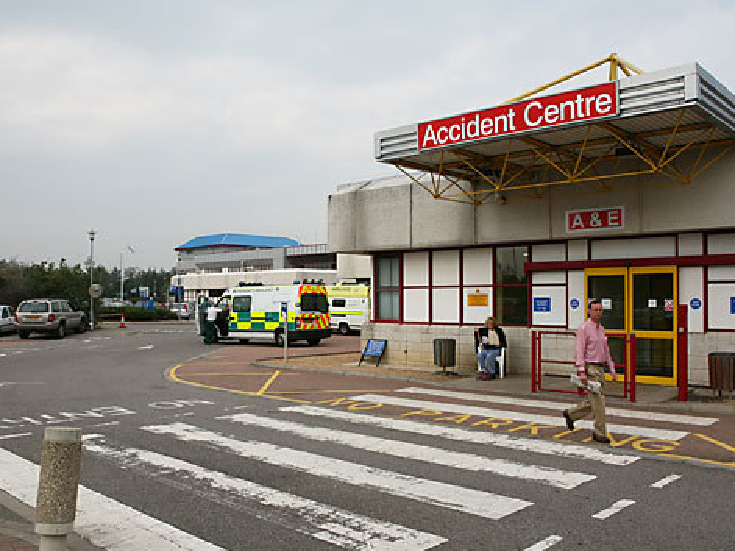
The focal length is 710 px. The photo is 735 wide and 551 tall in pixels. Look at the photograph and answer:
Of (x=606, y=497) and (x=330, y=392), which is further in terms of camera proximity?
(x=330, y=392)

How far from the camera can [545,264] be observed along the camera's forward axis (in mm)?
16035

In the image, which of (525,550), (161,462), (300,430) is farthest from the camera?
(300,430)

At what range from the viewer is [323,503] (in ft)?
21.1

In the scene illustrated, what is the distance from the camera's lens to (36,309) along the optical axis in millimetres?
33130

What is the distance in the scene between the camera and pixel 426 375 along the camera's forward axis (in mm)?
16967

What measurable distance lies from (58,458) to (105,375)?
44.5ft

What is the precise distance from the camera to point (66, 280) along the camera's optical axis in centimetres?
4346

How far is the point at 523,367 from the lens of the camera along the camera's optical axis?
54.8 feet

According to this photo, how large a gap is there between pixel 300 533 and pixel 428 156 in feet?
33.7

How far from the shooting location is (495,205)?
16796 mm

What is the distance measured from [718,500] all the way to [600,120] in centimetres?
672

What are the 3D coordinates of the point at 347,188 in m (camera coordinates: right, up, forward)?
(-0.57, 2.45, 19.98)

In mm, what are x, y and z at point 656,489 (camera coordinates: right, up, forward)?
(2791, -2069, 6869)

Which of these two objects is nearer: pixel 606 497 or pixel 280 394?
pixel 606 497

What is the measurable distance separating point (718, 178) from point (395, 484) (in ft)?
31.9

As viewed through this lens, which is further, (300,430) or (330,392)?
(330,392)

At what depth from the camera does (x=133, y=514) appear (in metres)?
6.11

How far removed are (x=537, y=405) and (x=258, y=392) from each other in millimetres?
5459

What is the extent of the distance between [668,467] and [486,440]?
226 centimetres

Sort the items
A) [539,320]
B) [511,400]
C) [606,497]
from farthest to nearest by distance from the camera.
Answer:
[539,320]
[511,400]
[606,497]

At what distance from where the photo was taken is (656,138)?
13.1 m

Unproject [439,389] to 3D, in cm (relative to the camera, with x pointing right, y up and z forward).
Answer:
(149, -236, 1469)
